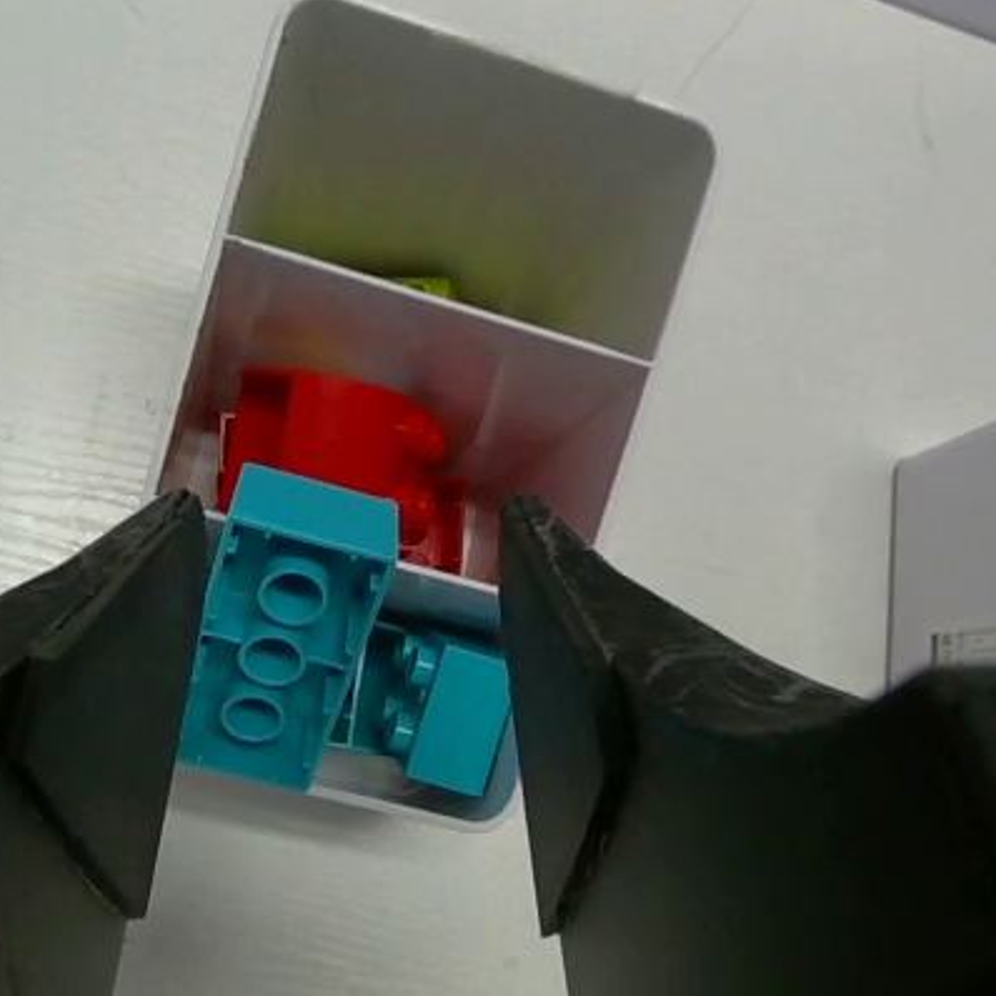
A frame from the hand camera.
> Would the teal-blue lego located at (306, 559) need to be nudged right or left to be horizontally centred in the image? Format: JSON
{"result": "right"}
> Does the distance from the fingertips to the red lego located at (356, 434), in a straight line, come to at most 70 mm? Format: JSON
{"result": true}
